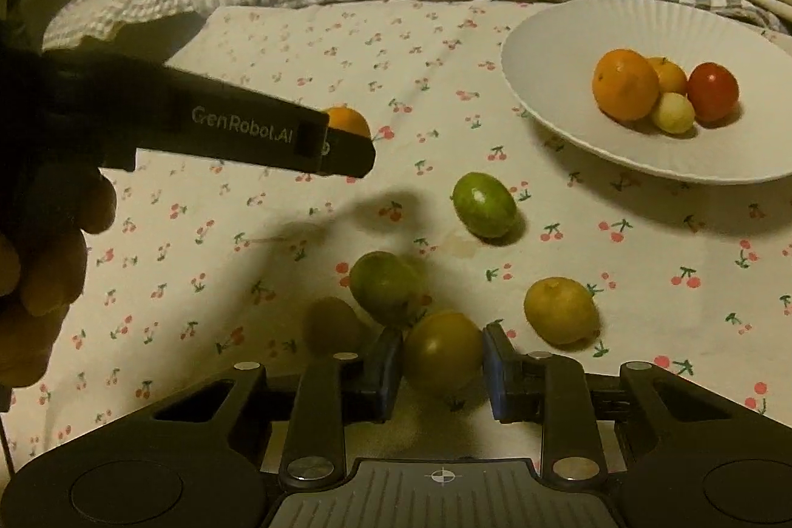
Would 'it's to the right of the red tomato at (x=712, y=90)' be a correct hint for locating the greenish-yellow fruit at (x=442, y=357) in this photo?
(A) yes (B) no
B

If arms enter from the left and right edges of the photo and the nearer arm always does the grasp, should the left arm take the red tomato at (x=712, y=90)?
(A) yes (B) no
B

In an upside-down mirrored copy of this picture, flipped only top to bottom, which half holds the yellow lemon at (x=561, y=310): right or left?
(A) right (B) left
A

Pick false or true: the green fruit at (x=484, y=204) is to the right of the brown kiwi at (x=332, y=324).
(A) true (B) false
A

